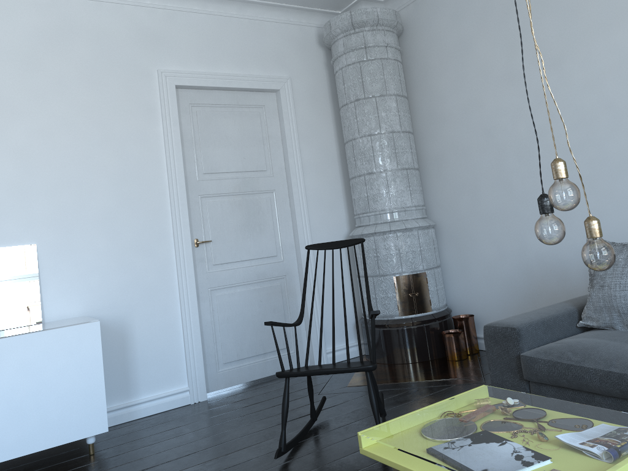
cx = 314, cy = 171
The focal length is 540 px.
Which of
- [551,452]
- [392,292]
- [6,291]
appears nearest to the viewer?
[6,291]

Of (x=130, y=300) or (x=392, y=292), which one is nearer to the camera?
(x=130, y=300)

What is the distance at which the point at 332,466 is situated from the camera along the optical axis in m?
2.47

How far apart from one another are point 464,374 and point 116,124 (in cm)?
300

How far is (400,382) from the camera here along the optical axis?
365cm

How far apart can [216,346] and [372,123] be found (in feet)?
7.03

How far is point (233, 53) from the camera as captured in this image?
454 centimetres

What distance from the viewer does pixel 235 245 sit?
14.1ft

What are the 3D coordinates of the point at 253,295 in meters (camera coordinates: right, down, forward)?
(-0.48, 0.99, 4.29)

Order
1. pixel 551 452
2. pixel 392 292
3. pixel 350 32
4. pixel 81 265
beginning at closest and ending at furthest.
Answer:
pixel 81 265 < pixel 392 292 < pixel 350 32 < pixel 551 452

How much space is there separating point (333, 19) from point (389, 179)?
1.46 meters

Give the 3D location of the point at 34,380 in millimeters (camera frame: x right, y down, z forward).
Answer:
(-1501, 1123, 2895)

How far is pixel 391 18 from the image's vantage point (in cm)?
460

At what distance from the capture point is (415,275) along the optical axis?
168 inches

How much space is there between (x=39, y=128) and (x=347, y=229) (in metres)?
2.58

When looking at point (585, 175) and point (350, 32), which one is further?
point (350, 32)

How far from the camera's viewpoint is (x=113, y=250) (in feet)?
12.3

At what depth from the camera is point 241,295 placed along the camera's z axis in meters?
4.24

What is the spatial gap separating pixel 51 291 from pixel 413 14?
3.60 metres

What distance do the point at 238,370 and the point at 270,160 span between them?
1.69 meters

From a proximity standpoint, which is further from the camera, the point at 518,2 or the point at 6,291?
the point at 518,2

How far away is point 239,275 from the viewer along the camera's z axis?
4.27m

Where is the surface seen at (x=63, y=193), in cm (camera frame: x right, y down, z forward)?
(-170, 15, 365)
